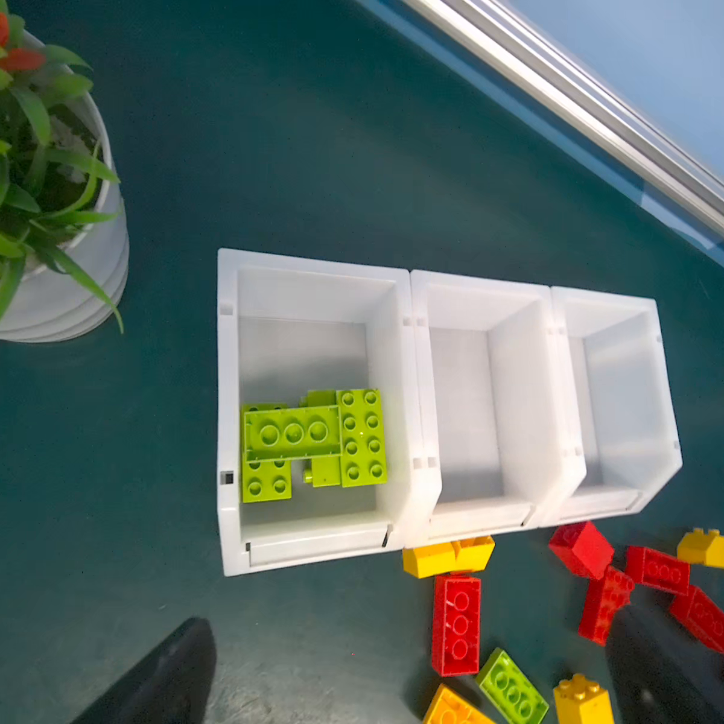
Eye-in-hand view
Operator: How much does the wrist need to advance for the fingertips to be even with the flower pot at pixel column 72, row 300, in centimetres? Digits only.
Robot: 14.2
Operator: Tell me whether the jaws would still fall short of the green bricks at pixel column 314, row 439 once pushed 40 centimeters along their axis.
Robot: no
Operator: In the direction the fingers point, how far is the white bins at pixel column 410, row 294 ahead of the jaws, in centimetres? Digits only.
Robot: 21.1
